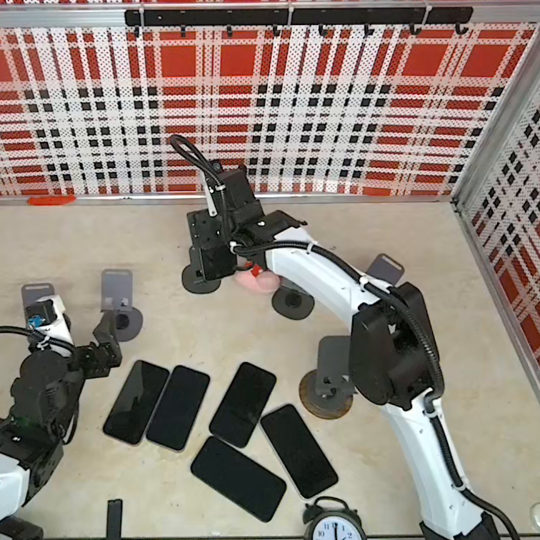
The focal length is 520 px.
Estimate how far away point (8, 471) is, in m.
0.590
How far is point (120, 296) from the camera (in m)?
0.969
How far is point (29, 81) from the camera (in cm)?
104.1
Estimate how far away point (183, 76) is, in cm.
104.3
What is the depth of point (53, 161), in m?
1.207
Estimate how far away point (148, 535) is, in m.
0.788
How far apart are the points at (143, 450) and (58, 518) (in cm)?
16.3
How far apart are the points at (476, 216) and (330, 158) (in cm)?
37.5
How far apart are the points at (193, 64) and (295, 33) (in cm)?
19.8
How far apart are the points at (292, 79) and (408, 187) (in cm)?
42.5
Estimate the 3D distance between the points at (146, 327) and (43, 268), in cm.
26.8
